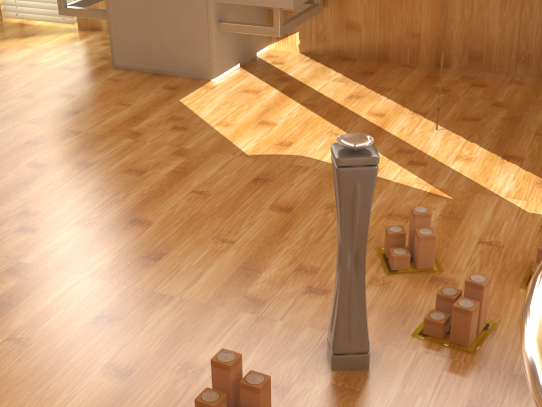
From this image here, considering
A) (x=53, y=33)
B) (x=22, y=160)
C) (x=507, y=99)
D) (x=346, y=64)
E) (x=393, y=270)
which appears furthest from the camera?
(x=53, y=33)

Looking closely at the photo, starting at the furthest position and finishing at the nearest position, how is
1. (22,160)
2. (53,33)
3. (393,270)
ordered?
1. (53,33)
2. (22,160)
3. (393,270)

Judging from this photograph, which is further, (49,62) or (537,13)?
(49,62)

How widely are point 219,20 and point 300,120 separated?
0.63 metres

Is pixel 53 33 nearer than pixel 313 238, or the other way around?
pixel 313 238

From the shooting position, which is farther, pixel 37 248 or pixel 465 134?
pixel 465 134

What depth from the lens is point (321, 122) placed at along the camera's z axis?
310cm

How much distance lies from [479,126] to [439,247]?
92 centimetres

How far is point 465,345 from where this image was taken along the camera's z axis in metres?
1.84

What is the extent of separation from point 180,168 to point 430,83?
47.1 inches

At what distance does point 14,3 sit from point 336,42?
1.77 m

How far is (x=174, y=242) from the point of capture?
230cm

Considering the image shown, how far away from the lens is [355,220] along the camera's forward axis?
1.65 metres

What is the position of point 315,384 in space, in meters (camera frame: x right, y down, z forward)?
(0.09, 0.36, 1.74)

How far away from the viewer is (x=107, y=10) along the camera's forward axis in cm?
362

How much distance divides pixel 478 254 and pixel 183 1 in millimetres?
1758

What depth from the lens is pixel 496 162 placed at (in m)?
2.75

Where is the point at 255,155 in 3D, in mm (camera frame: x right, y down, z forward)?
(-49, -151, 2838)

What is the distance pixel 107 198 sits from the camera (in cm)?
256

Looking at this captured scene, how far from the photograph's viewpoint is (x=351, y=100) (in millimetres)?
3302

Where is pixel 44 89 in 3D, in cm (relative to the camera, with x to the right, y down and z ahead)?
(-88, -44, 348)

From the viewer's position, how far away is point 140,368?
5.89 feet

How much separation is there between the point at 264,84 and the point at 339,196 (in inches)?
75.8
